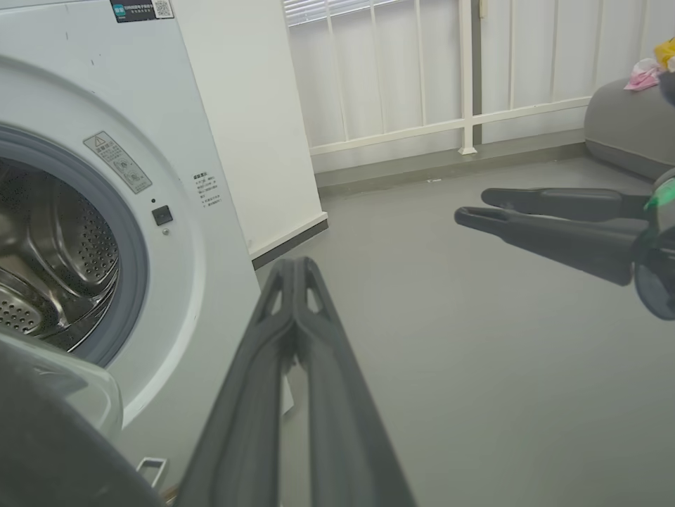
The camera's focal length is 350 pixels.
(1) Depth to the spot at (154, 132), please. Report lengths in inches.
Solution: 15.3 in
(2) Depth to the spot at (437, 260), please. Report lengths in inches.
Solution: 43.8 in
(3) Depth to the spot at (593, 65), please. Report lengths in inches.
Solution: 61.5 in
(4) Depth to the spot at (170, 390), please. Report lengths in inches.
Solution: 19.1 in
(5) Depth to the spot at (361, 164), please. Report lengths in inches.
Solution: 74.0 in
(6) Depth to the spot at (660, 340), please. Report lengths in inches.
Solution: 28.7 in
